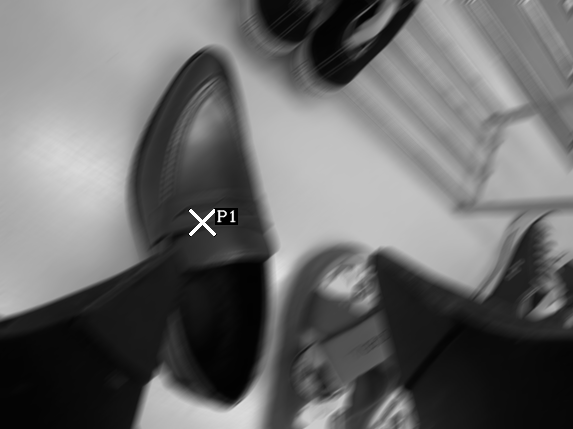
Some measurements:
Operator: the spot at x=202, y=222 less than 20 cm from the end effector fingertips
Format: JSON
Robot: {"answer": true}
